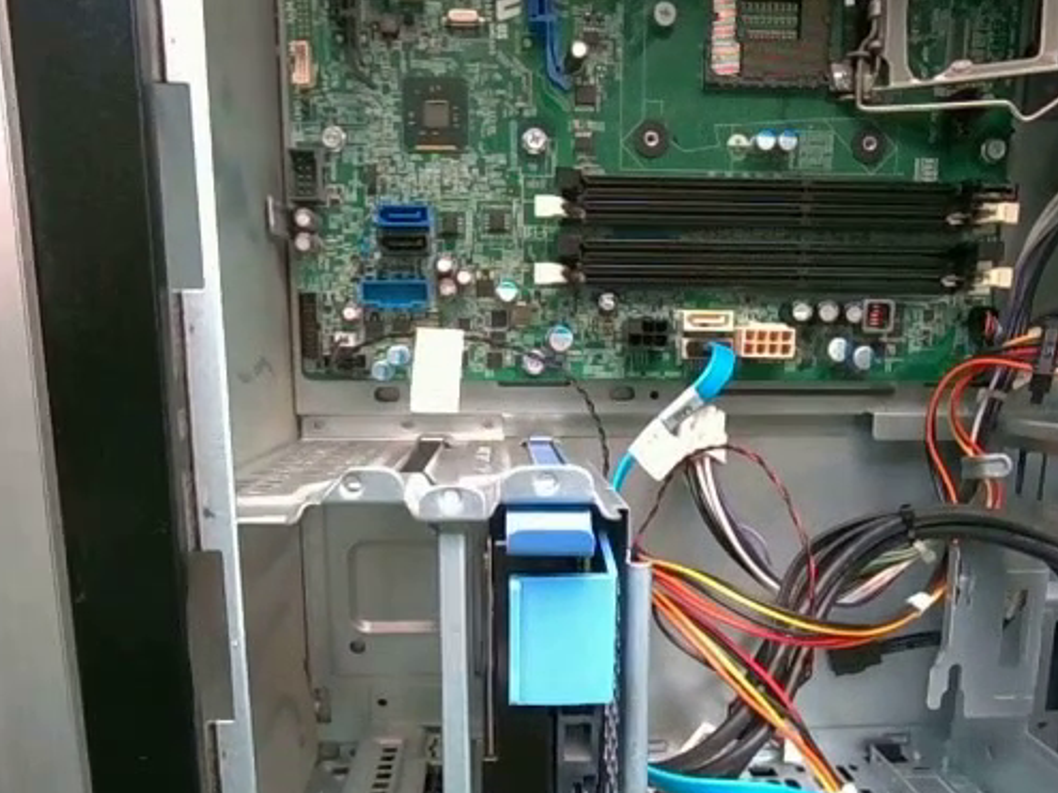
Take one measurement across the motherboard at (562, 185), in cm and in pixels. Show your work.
Real size ≈ 23.6 cm
Edge pixels: (289, 185), (1005, 185)
Size in the image = 1005 − 289 = 716 px
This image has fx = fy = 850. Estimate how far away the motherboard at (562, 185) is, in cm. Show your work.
Distance = focal length × real size ÷ size in the image = 850 × 23.6 ÷ 716 = 28.0 cm
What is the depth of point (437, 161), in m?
0.276
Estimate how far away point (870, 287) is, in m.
0.288
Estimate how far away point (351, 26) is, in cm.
26.4
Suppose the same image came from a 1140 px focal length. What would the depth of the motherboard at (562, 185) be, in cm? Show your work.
Distance = focal length × real size ÷ size in the image = 1140 × 23.6 ÷ 716 = 37.6 cm
